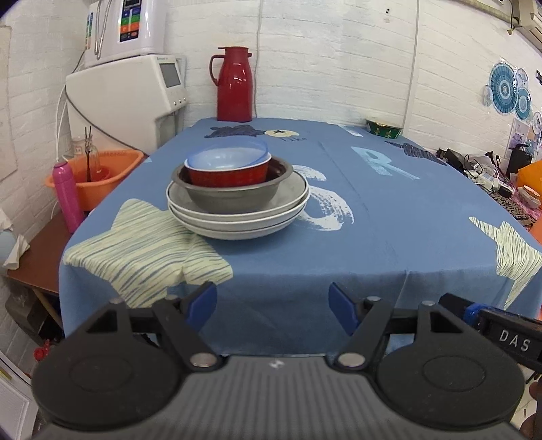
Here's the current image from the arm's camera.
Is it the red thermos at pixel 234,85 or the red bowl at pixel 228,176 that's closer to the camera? The red bowl, by the look of it.
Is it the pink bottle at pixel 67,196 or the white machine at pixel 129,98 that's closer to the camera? The pink bottle, by the look of it.
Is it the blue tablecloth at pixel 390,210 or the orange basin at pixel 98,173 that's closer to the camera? The blue tablecloth, by the look of it.
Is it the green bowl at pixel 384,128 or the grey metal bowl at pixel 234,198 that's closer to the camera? The grey metal bowl, by the look of it.
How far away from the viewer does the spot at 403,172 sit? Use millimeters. Approximately 549 millimeters.
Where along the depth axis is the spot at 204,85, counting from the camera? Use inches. Approximately 34.8 inches.
